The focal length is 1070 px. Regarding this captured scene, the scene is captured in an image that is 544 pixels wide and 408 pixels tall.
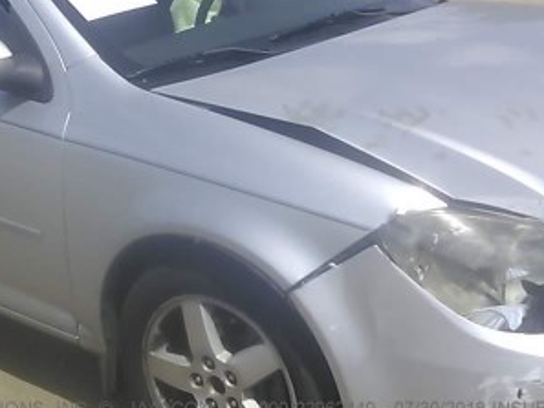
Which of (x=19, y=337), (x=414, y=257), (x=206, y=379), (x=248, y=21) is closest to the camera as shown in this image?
(x=414, y=257)

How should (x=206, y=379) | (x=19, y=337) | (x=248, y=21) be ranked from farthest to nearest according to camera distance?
(x=19, y=337)
(x=248, y=21)
(x=206, y=379)

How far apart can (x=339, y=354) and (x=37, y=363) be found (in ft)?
5.57

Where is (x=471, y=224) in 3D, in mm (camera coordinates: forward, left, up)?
(2431, -451, -45)

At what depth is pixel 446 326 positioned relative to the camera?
2.40 m

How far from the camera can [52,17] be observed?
3.09m

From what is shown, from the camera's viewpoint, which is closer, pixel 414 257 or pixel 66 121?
pixel 414 257

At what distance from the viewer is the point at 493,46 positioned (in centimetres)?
324

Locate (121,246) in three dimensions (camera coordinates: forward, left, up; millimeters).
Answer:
(2908, 410, -115)

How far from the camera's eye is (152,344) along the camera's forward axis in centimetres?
300

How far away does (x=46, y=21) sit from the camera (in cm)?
309

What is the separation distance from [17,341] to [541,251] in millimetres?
2291

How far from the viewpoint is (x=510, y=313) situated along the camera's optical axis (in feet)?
7.99

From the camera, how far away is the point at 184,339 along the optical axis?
2.97m

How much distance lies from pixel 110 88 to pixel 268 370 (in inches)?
35.4

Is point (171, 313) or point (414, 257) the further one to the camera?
point (171, 313)

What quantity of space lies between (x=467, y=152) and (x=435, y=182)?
15cm

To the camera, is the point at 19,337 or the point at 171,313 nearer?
the point at 171,313

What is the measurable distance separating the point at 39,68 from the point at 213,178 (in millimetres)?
721

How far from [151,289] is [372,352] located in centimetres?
70

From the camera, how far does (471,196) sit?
2.46 meters

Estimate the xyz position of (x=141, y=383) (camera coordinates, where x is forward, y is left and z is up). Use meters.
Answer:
(3.07, 0.37, -0.52)

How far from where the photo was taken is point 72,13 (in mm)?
3121
